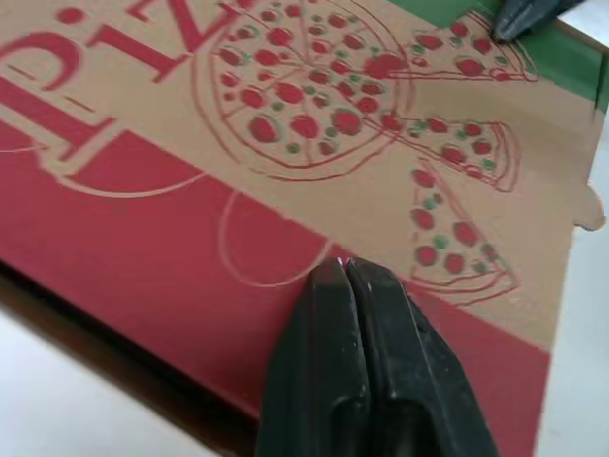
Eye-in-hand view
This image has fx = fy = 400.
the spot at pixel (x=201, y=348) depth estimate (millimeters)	85
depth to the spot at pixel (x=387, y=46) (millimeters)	147
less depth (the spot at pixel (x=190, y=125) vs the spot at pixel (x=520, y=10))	spot at pixel (x=190, y=125)
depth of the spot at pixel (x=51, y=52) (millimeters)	115
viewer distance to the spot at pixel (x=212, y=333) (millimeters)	87
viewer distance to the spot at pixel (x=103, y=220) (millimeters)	95
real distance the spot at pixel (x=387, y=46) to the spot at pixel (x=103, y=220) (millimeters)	113
